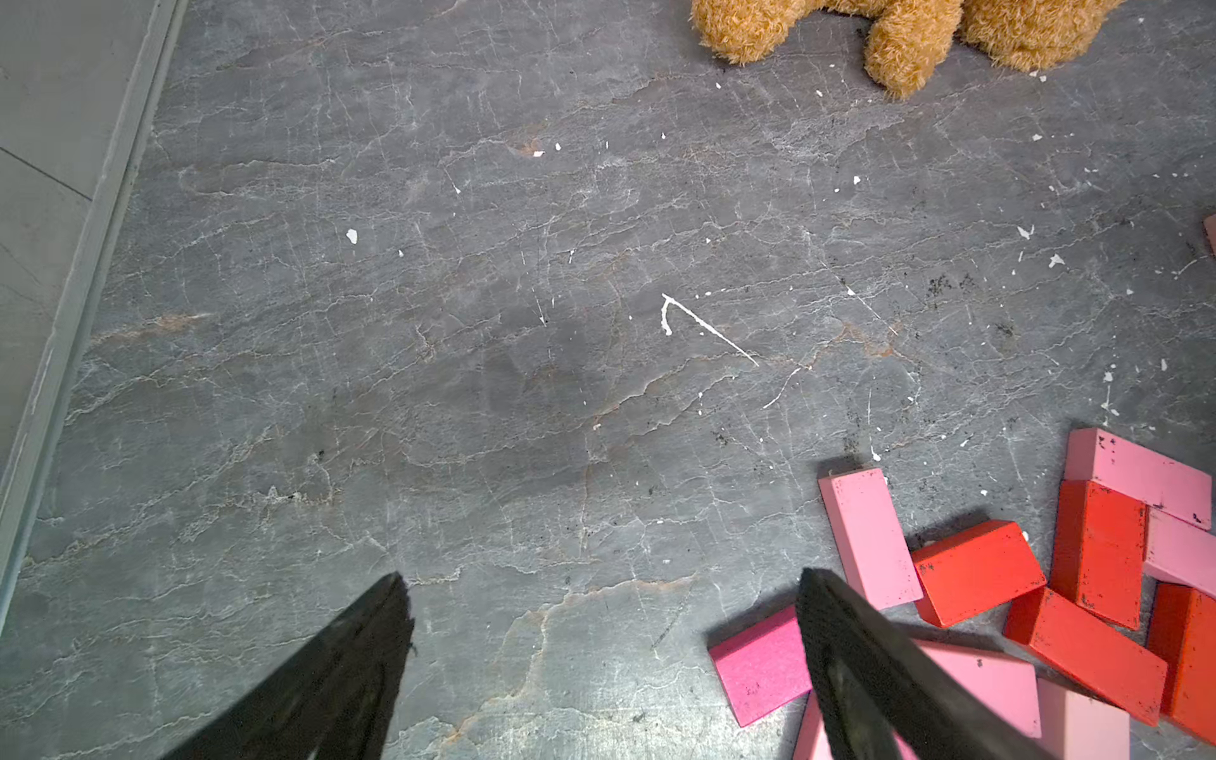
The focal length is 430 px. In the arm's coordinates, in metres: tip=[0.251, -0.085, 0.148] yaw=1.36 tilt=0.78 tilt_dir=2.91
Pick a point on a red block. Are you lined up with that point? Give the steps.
Red block: at (977, 568)
Going straight down, the gripper lands at: (601, 550)
Offset right in the image: about 0.183 m
Offset up in the image: about -0.007 m
Image right, in the arm's axes = (cos(yaw), sin(yaw)) = (cos(1.36), sin(1.36)) = (0.209, 0.978)
Image up, in the arm's axes = (-sin(yaw), cos(yaw)) = (-0.978, 0.209)
Move = offset right * image right + offset up * image up = 0.183 * (0.209, 0.978) + (-0.007) * (-0.978, 0.209) = (0.045, 0.178) m
Goal = tip + move = (0.251, -0.085) + (0.045, 0.178) = (0.296, 0.093) m
Length of the move = sqrt(0.045^2 + 0.178^2) = 0.184 m
Lined up (within 0.02 m)? 0.184 >= 0.02, so no
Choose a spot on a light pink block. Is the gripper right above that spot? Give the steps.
Light pink block: at (1087, 729)
Going straight down, the gripper lands at: (601, 550)
Offset right in the image: about 0.217 m
Offset up in the image: about -0.070 m
Image right, in the arm's axes = (cos(yaw), sin(yaw)) = (cos(1.36), sin(1.36)) = (0.209, 0.978)
Image up, in the arm's axes = (-sin(yaw), cos(yaw)) = (-0.978, 0.209)
Move = offset right * image right + offset up * image up = 0.217 * (0.209, 0.978) + (-0.070) * (-0.978, 0.209) = (0.114, 0.198) m
Goal = tip + move = (0.251, -0.085) + (0.114, 0.198) = (0.365, 0.113) m
Length of the move = sqrt(0.114^2 + 0.198^2) = 0.228 m
Lined up (within 0.02 m)? 0.228 >= 0.02, so no
